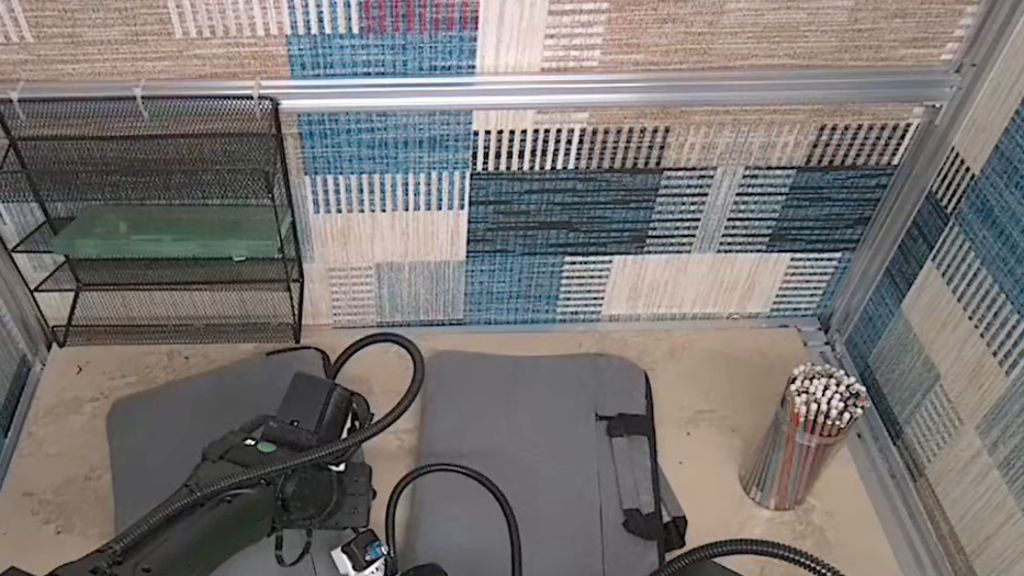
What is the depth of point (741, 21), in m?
0.92
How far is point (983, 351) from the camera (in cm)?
96.7
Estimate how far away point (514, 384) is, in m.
1.14
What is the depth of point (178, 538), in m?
0.55
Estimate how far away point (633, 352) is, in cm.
121.0
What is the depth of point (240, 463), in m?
0.65
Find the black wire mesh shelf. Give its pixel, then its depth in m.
(135, 219), 0.996 m
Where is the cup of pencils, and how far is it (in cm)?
(819, 405), 90.0 cm
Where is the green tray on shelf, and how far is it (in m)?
(175, 234), 0.951 m
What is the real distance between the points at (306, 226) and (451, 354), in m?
0.27
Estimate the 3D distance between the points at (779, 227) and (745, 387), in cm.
22.6
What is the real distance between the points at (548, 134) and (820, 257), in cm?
46.1
